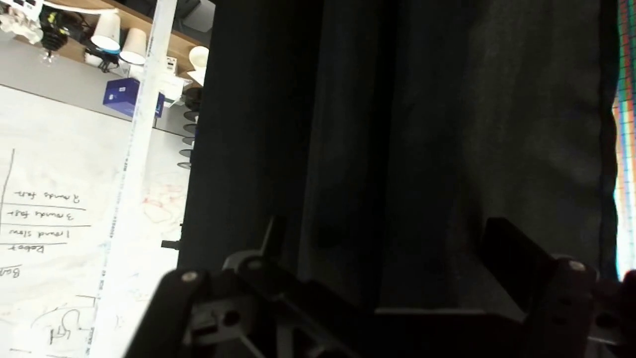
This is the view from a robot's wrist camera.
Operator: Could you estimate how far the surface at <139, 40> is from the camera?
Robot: Looks like 1.4 m.
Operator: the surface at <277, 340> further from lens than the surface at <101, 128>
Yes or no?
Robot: No.
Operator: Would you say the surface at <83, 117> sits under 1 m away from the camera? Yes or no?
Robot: No.
